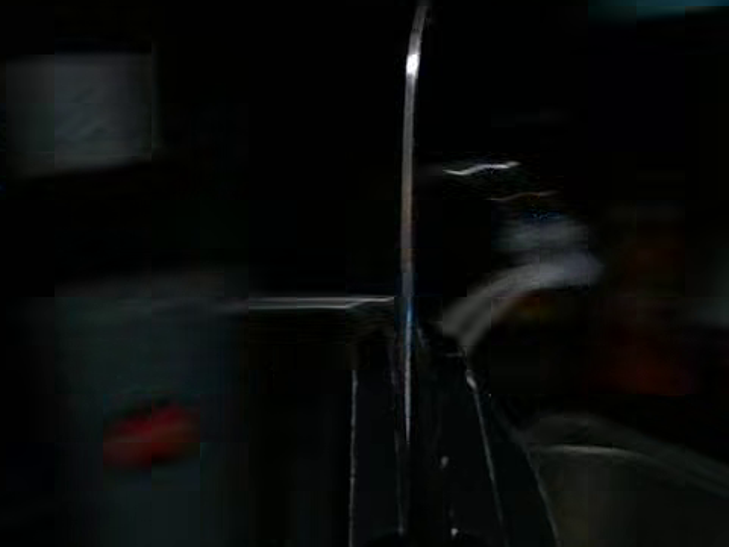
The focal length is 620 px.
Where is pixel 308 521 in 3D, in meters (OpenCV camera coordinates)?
(-0.006, 0.028, 0.068)

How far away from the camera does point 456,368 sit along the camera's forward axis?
0.291 ft

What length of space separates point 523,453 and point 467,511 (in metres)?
0.012

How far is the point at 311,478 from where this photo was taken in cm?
7.2

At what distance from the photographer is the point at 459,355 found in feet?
0.301

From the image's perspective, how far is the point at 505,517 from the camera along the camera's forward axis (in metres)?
0.070

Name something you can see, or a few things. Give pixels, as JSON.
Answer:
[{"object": "thin metal utensil", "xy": [406, 199]}]

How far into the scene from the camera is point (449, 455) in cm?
7.6

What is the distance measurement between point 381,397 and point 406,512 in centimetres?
1.7

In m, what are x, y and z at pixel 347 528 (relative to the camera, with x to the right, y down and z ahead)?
(-0.002, 0.029, 0.069)

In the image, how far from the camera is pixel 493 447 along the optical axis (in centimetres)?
7.7

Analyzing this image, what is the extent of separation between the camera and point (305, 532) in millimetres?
68

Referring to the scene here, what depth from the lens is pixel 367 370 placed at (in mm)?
87
